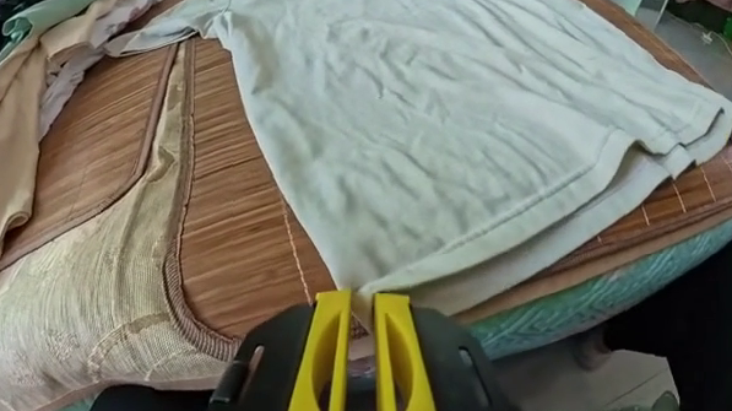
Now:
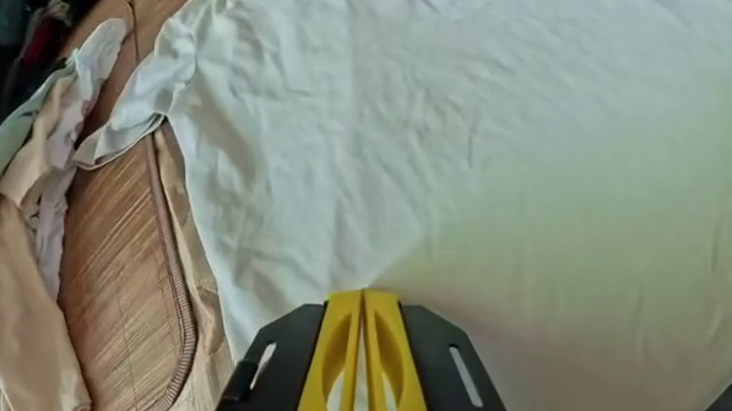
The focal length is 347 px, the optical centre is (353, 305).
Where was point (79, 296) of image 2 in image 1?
[60, 141]
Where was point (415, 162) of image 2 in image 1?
[338, 107]
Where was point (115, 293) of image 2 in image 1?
[93, 143]
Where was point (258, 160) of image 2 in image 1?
[242, 81]
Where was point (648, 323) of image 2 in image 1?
[449, 217]
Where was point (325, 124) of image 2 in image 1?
[296, 74]
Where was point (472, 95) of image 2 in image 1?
[398, 84]
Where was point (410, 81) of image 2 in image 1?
[363, 67]
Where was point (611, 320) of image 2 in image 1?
[421, 208]
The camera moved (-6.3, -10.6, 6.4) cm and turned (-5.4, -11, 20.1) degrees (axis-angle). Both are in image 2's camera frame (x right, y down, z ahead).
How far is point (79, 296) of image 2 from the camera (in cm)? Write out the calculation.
Same point in image 1: (60, 141)
Lens distortion: too large to triangulate
Estimated depth ≈ 33.2 cm
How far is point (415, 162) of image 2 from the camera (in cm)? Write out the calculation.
Same point in image 1: (338, 107)
Lens distortion: too large to triangulate
Estimated depth ≈ 19.8 cm
